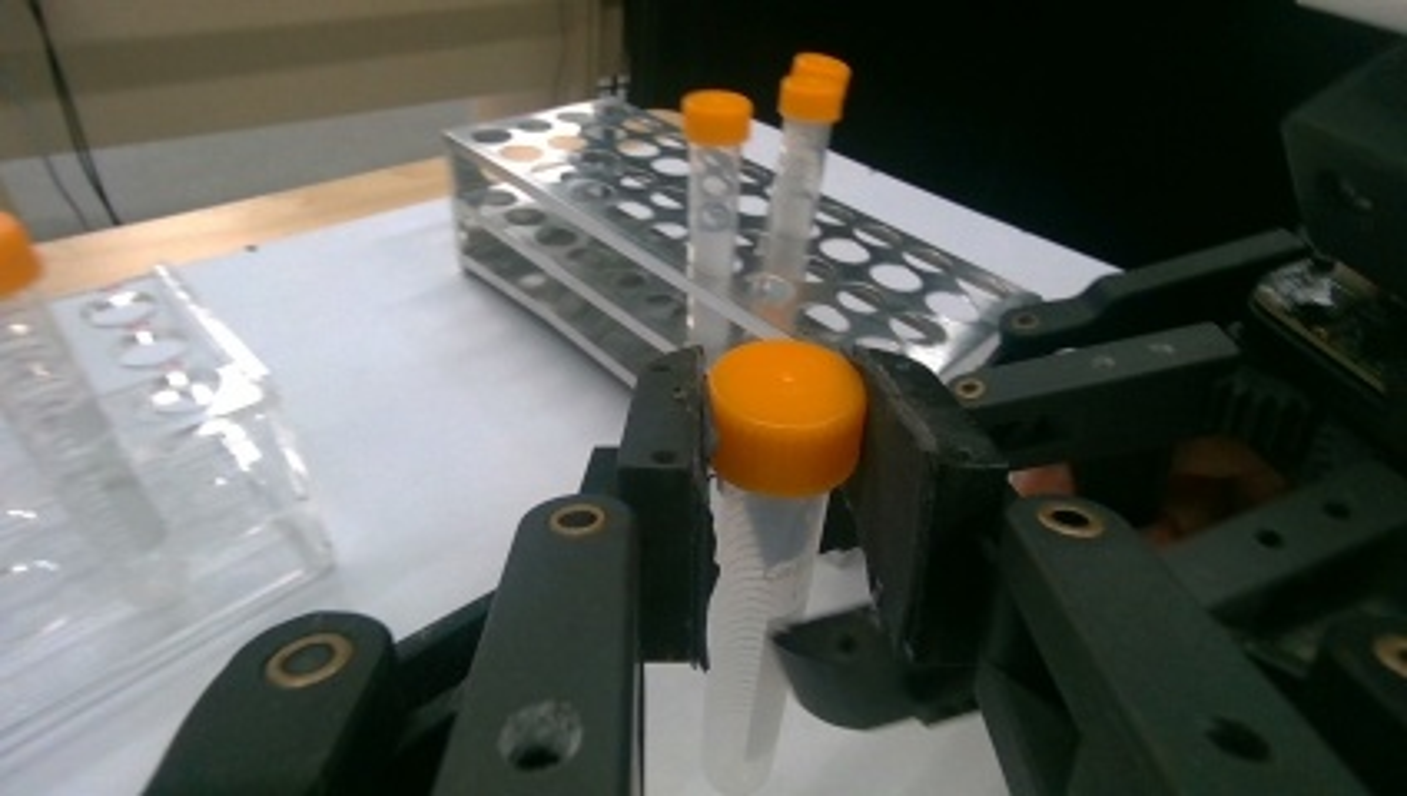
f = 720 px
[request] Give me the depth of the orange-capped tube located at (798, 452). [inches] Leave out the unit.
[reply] 4
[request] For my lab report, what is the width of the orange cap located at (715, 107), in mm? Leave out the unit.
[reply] 20
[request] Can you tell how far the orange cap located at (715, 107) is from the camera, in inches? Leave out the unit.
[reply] 8
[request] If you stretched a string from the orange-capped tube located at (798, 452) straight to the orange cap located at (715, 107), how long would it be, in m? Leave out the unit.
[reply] 0.16
